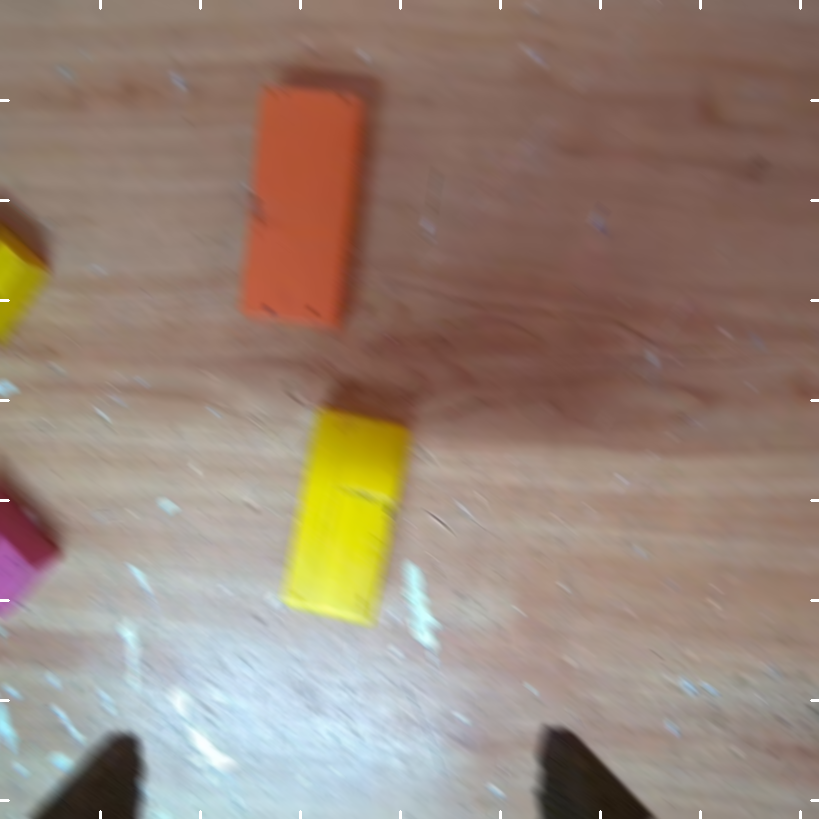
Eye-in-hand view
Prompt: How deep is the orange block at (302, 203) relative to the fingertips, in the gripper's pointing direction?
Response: ~10.7 cm

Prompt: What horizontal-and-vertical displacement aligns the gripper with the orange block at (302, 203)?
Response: left: 1.3 cm / up: 8.1 cm

